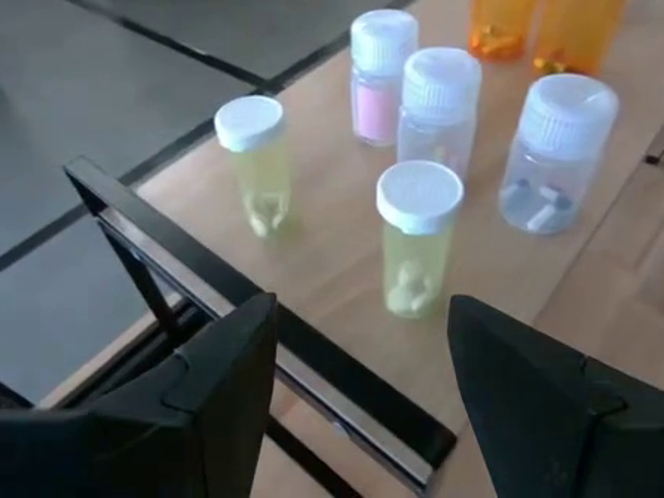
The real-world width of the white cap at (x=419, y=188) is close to 0.025 meters.
